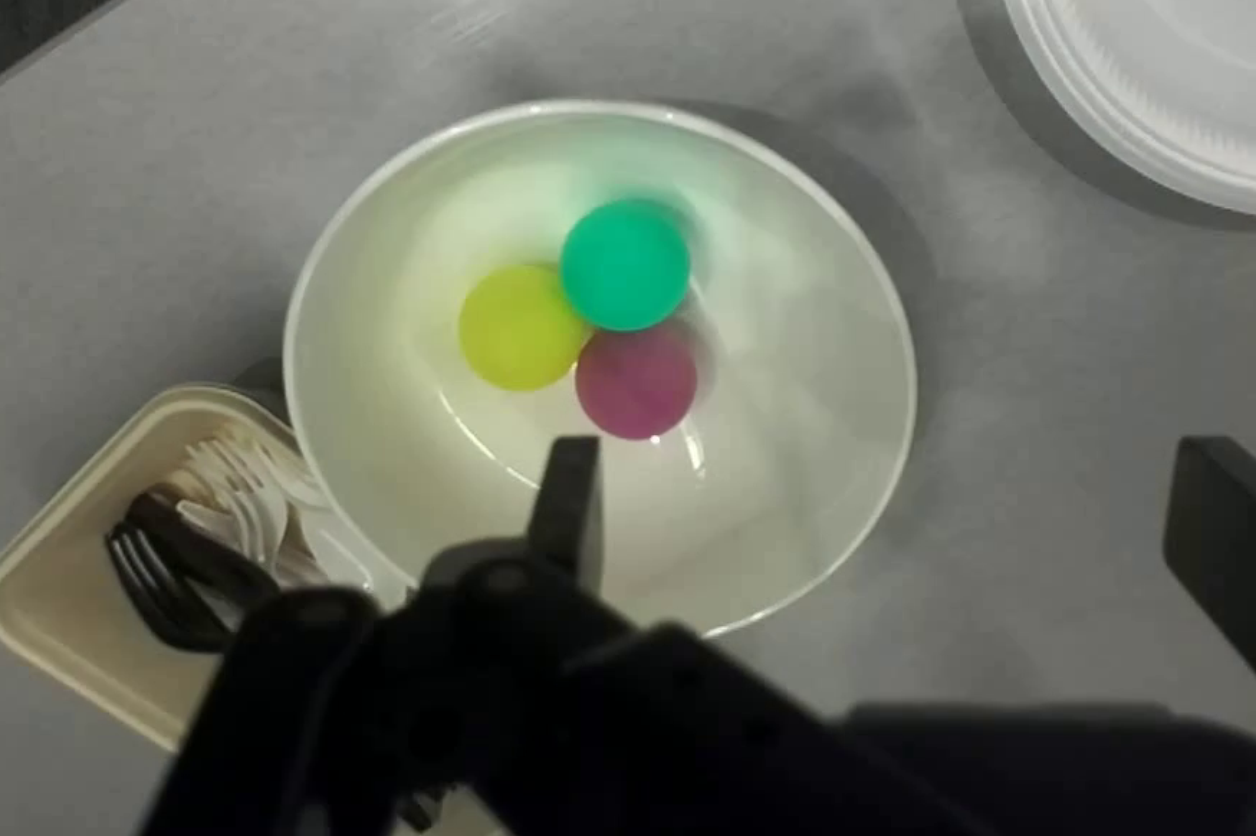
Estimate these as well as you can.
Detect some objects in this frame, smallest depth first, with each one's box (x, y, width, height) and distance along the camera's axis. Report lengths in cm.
- green ball: [559, 200, 131, 132], 31.6 cm
- yellow ball: [458, 264, 133, 127], 32.9 cm
- purple ball: [575, 322, 123, 118], 33.3 cm
- white plastic fork: [187, 441, 95, 128], 38.3 cm
- black plastic fork: [105, 488, 174, 166], 39.4 cm
- white plastic fork: [210, 438, 82, 128], 39.4 cm

